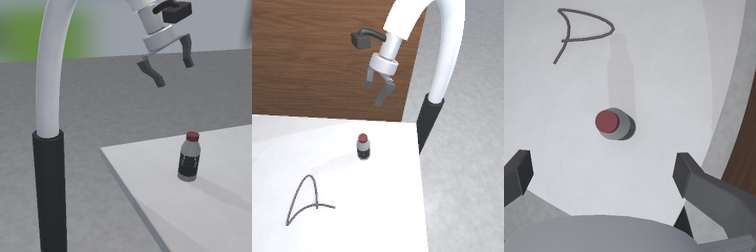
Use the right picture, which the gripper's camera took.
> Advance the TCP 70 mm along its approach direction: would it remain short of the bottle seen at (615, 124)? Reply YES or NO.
YES.
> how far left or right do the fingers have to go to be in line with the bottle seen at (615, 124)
14 mm to the right.
